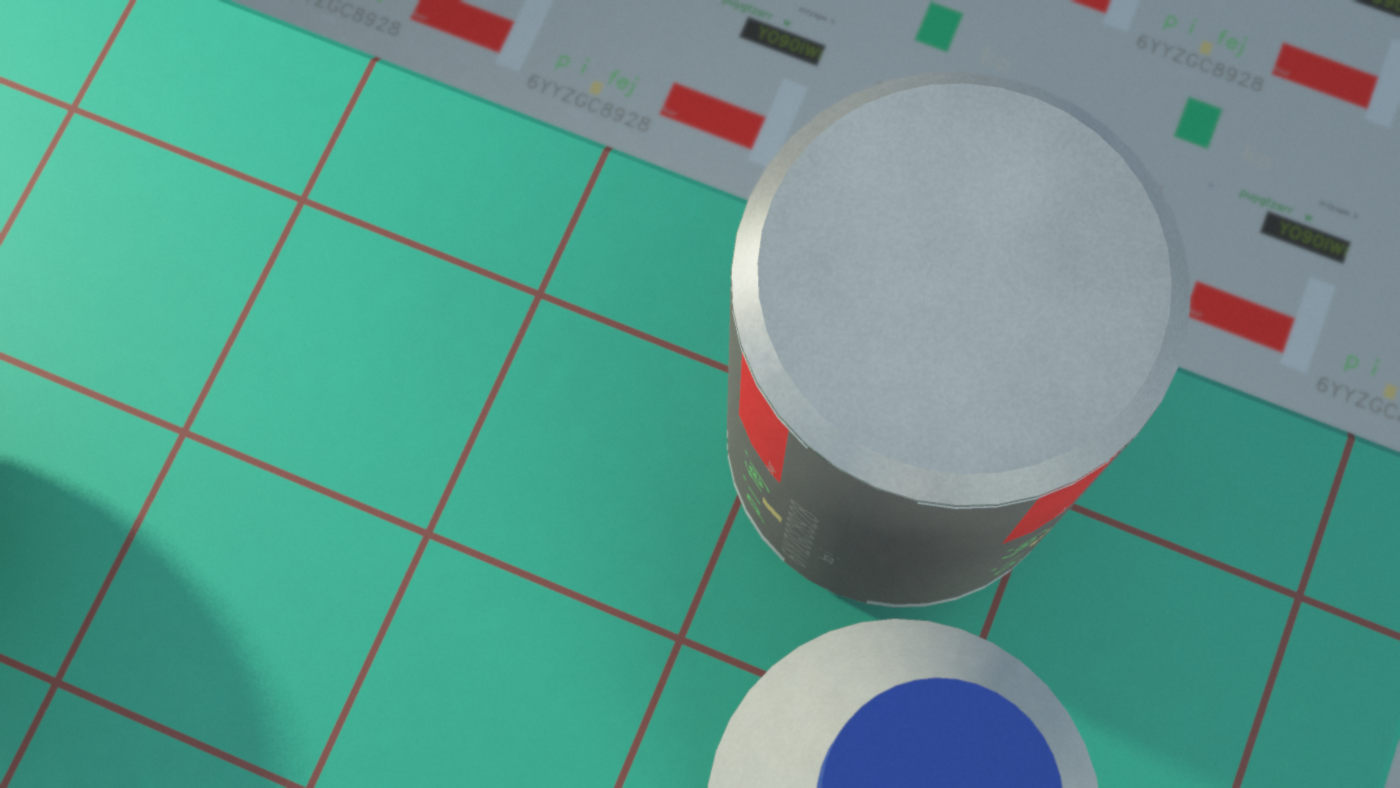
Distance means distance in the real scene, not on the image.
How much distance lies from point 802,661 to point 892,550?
0.06m

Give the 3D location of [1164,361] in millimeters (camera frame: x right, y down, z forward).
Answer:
(73, -5, 284)

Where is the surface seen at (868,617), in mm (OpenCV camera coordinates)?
(36, 47, 383)

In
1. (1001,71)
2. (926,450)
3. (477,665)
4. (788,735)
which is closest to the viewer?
(788,735)

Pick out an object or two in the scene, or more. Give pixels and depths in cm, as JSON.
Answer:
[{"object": "can", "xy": [943, 331], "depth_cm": 28.4}]

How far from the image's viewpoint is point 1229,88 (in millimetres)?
1335

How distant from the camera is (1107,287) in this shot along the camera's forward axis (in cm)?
28.6

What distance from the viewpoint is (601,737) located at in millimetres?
376

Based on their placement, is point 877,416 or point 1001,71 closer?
point 877,416

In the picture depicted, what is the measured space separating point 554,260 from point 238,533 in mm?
91

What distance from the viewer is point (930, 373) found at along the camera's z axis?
28.2 centimetres

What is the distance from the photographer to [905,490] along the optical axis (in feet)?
0.92

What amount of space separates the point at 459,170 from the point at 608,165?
0.112 feet

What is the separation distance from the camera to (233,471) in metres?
0.39

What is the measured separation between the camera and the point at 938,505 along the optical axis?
0.28 m

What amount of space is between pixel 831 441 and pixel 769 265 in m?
0.03

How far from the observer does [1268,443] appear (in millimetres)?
392
